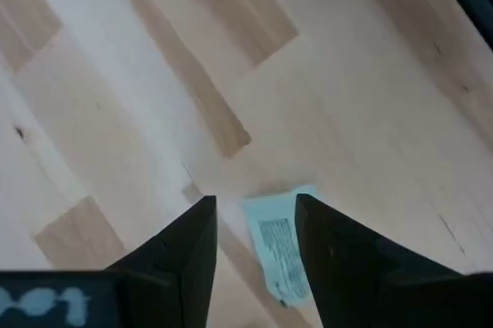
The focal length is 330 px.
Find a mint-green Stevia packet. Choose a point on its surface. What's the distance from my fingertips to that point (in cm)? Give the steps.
Where the fingertips would meet: pixel (260, 211), depth ≈ 11.0 cm
Mint-green Stevia packet: pixel (278, 242), depth ≈ 14.7 cm
Ahead = object depth − fingertip depth = 14.7 − 11.0 = 3.7 cm
Right of the fingertips ≈ 1.2 cm
Down from the fingertips ≈ 2.1 cm
Distance = √(ahead² + right² + down²) = √(3.7² + 1.2² + 2.1²) = 4.4 cm
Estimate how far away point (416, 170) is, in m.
0.131
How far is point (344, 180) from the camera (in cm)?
13.8
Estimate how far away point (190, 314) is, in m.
0.064
